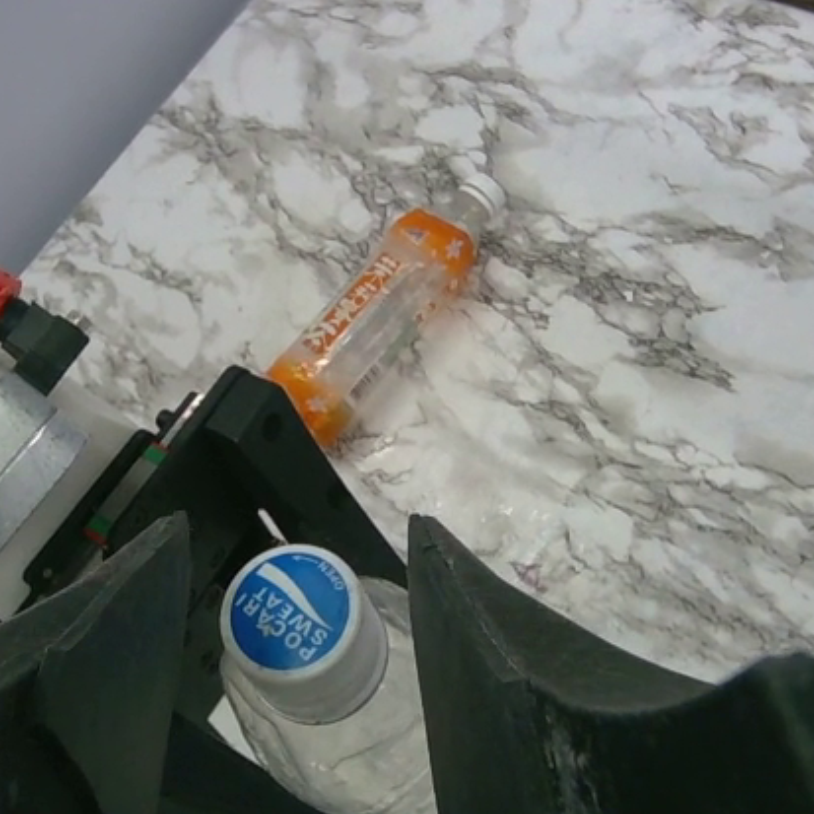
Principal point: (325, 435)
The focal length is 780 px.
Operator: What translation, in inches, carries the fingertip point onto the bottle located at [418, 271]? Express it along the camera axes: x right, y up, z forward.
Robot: [2.6, 5.0, 14.1]
